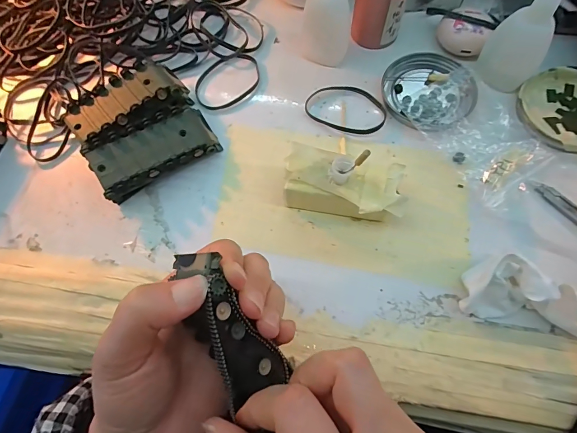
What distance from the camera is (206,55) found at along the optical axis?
0.345 meters

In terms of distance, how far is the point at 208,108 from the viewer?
32.3 centimetres

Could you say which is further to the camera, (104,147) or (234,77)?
(234,77)

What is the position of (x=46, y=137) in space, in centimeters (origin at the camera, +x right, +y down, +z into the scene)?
(-21.3, -7.0, 31.8)

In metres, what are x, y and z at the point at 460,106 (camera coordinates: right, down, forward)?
(0.146, -0.093, 0.306)

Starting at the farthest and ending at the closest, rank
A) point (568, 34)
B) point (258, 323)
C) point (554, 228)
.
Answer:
point (568, 34) → point (554, 228) → point (258, 323)

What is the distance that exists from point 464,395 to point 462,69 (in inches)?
10.27

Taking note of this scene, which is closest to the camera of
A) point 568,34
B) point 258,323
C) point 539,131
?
point 258,323

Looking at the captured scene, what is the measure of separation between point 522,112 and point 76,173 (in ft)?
1.243

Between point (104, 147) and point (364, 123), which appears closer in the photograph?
point (104, 147)

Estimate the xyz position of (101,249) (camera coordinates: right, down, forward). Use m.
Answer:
(-0.144, 0.025, 0.277)

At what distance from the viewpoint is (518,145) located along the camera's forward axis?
0.945 feet

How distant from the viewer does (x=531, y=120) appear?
30.1 centimetres

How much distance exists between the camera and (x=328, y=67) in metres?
0.342

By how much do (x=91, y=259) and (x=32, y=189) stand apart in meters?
0.089

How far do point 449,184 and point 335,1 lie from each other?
17.0cm

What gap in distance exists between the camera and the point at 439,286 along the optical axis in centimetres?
25.8

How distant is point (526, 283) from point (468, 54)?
214mm

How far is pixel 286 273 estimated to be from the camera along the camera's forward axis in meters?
0.265

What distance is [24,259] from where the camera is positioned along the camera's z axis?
27.5cm

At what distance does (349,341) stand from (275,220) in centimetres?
10.3

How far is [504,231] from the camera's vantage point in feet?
0.876

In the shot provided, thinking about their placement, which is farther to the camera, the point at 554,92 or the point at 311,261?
the point at 554,92
